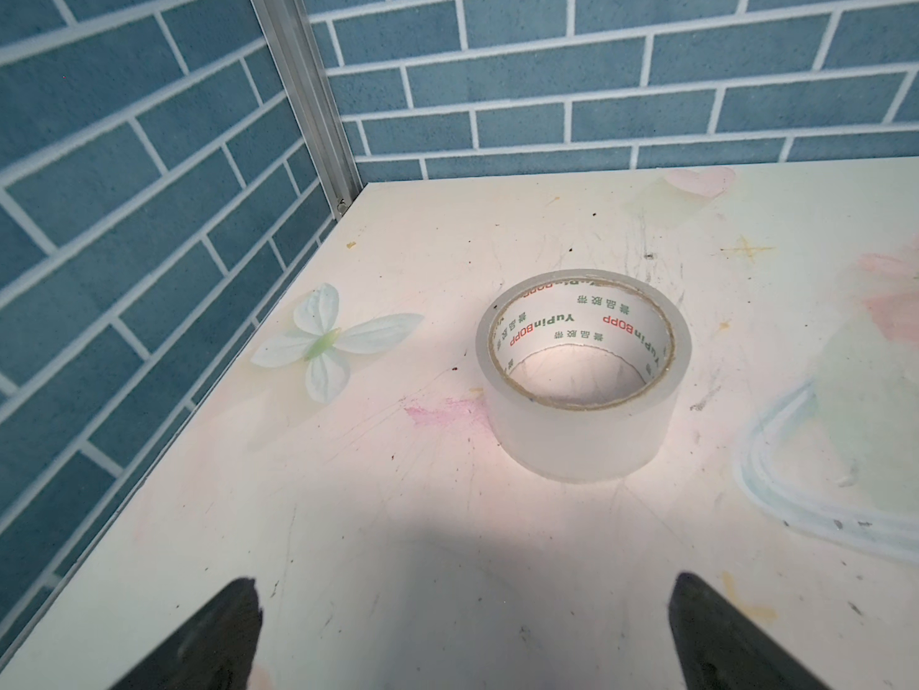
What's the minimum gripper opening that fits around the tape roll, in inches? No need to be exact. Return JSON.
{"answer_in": 3}
